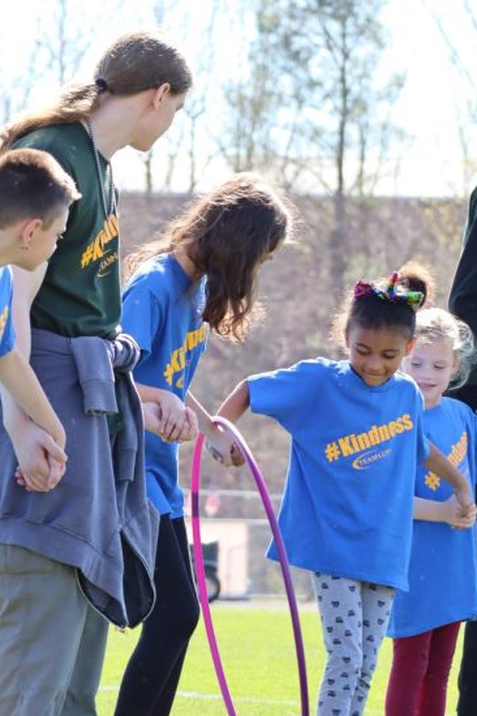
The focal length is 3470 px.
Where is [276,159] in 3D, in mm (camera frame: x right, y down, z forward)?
(793, -4086, 71498)

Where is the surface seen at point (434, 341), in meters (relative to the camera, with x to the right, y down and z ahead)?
(0.64, -0.06, 11.36)

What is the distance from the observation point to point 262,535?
46.6 meters

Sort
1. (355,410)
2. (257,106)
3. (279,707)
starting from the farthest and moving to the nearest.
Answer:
(257,106) > (279,707) > (355,410)

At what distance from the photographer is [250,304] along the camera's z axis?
405 inches

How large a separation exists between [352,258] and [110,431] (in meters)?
65.7

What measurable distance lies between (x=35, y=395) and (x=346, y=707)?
2.03m

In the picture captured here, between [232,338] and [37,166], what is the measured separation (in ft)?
7.39

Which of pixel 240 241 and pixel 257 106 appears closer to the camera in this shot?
pixel 240 241

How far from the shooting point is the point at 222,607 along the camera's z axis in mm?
37627

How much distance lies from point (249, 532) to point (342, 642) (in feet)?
119

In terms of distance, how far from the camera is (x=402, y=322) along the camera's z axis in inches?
412

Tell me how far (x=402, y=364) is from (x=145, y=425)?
222 cm

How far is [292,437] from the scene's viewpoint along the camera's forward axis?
34.8 ft

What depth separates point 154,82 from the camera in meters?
9.48

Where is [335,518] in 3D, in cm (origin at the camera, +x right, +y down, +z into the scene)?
(29, 48, 1032)

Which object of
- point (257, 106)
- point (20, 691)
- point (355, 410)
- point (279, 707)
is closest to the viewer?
point (20, 691)

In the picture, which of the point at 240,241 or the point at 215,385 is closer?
the point at 240,241

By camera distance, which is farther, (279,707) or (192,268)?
(279,707)

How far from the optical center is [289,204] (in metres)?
11.0

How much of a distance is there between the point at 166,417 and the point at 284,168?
62.3m

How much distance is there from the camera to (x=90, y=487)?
894cm

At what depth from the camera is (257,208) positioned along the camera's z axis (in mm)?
10095
